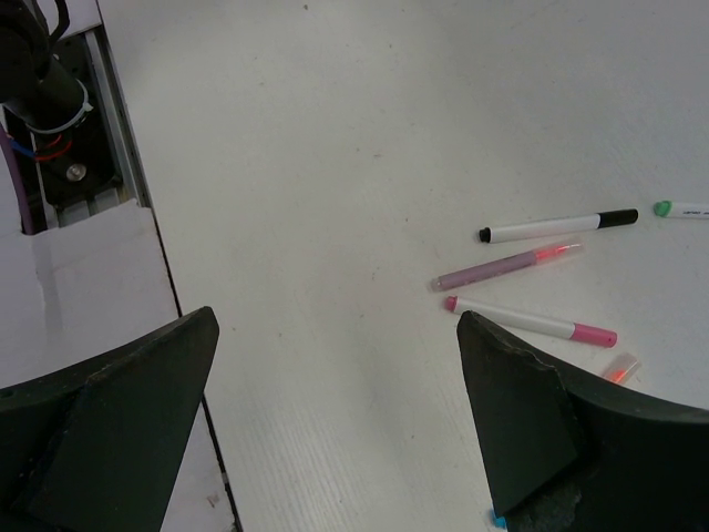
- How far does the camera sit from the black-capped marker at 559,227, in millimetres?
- Its depth is about 342 millimetres.
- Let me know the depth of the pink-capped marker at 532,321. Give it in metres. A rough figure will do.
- 0.32 metres.
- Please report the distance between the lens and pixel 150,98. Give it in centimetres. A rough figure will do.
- About 43 centimetres.
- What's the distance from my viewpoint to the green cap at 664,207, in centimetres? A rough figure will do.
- The camera is 34 centimetres from the green cap at 664,207.
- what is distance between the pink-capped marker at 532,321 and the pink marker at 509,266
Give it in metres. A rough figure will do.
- Around 0.04 metres, point to point.
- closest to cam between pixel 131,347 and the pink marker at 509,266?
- pixel 131,347
